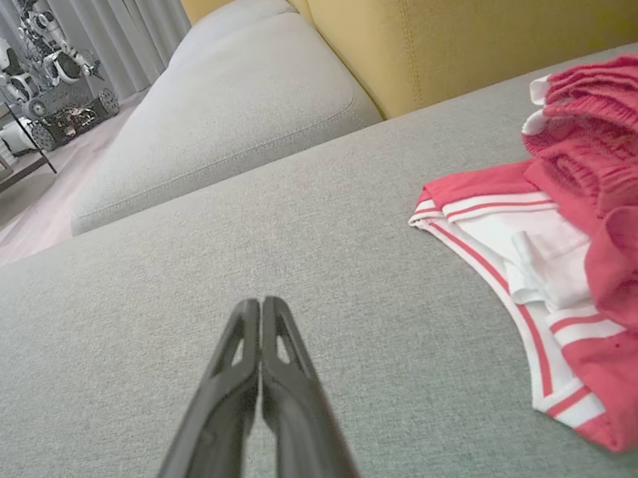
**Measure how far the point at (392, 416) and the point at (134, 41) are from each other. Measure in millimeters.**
3947

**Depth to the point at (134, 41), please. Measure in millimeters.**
3391

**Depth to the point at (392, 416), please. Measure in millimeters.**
192

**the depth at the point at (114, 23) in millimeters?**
3296

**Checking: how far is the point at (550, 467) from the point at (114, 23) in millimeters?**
4017

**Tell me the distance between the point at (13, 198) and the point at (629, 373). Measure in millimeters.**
2879

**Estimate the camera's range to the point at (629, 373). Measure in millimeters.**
170

